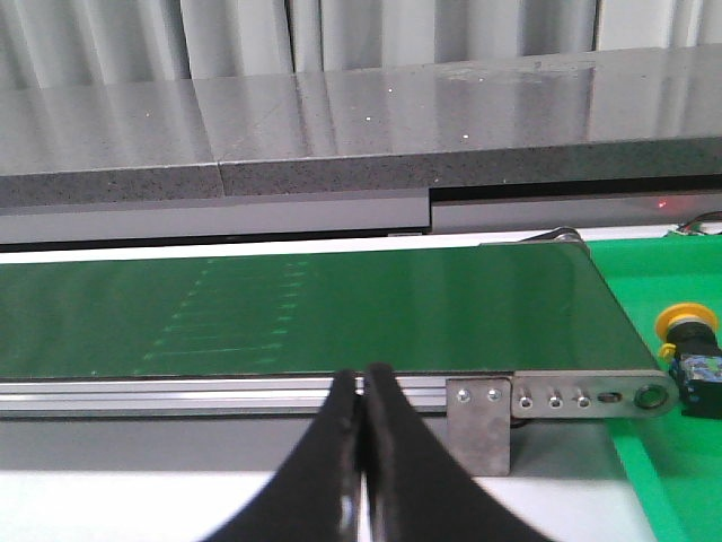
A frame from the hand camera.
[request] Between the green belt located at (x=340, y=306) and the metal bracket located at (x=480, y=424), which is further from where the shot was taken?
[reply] the green belt
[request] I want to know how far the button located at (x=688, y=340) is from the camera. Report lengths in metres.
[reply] 0.365 metres
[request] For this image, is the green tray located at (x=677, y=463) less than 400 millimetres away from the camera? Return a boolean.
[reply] true
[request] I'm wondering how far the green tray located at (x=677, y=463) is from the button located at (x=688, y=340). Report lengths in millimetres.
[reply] 88 millimetres
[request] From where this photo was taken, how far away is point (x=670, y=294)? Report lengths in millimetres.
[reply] 468 millimetres
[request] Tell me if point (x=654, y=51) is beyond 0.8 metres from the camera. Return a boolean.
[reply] true
